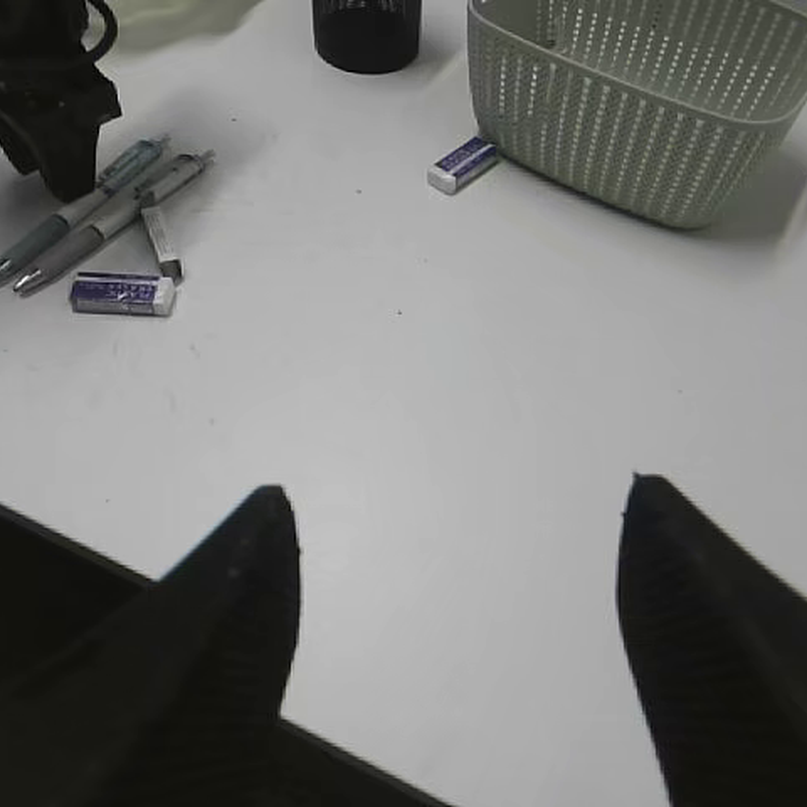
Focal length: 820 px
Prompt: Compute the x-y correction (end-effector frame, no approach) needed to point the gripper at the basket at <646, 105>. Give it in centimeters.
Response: 10.6 centimeters right / 1.9 centimeters up.

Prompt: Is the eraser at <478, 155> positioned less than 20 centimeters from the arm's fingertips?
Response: No.

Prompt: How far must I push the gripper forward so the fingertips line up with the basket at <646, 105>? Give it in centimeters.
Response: Approx. 36.7 centimeters.

